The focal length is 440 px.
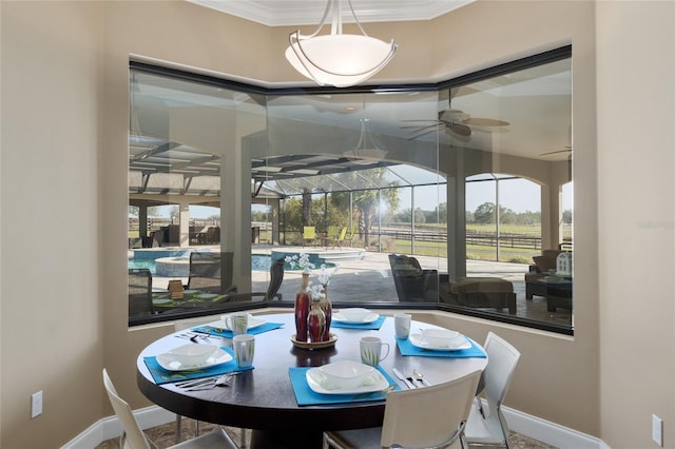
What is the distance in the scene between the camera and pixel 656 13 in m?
2.15

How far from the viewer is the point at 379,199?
150 inches

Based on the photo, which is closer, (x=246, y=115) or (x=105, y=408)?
(x=105, y=408)

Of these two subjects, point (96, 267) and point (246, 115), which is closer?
point (96, 267)

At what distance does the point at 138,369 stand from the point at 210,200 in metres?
1.98

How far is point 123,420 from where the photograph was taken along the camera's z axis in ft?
5.08

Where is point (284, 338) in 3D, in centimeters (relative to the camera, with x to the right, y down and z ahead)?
(-28, 59, 228)

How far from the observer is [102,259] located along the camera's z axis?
2.93 meters

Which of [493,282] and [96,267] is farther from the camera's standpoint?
[493,282]

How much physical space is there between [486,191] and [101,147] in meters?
2.80

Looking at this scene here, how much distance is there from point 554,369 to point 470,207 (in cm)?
133

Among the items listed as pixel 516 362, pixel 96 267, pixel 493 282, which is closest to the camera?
pixel 516 362

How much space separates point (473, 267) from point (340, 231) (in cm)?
114

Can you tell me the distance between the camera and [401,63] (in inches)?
142

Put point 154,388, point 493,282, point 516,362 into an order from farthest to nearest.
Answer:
point 493,282 → point 516,362 → point 154,388

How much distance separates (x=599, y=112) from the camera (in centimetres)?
269

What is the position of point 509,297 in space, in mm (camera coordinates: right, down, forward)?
(1298, 552, 3322)

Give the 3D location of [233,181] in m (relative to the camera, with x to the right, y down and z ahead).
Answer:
(-0.88, -0.36, 3.74)

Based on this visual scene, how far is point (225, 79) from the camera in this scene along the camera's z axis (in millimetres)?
3619

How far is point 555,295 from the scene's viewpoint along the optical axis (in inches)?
120

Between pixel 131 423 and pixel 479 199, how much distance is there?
112 inches

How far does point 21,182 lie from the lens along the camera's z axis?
7.36ft

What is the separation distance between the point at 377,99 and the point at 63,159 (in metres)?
2.41
